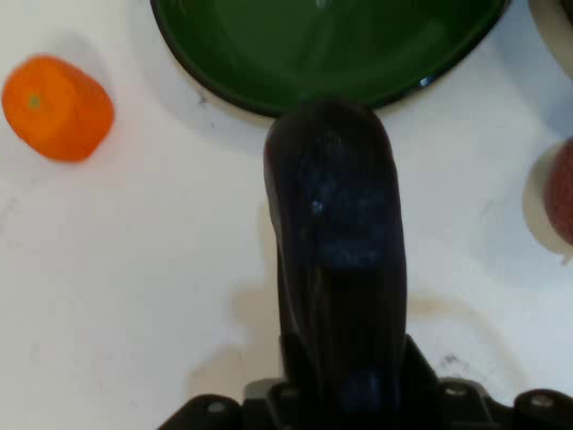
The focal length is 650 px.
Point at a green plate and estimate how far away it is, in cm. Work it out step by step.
Pixel: (315, 55)
Edges: (175, 59), (463, 59)
Span in pixels = 463 - 175 = 288 px
True span ≈ 16.6 cm
Depth = focal length · true span / span in pixels = 650 · 16.6 / 288 = 37.5 cm
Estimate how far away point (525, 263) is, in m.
0.359
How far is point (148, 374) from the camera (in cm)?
41.6
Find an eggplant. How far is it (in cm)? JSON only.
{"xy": [341, 259], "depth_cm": 15.8}
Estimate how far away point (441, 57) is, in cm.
36.1
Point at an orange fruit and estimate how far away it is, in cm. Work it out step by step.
Pixel: (57, 106)
Edges: (26, 144), (84, 72)
Span in pixels = √((84 - 26)² + (144 - 72)²) = 92 px
True span ≈ 6.0 cm
Depth = focal length · true span / span in pixels = 650 · 6.0 / 92 = 42.4 cm
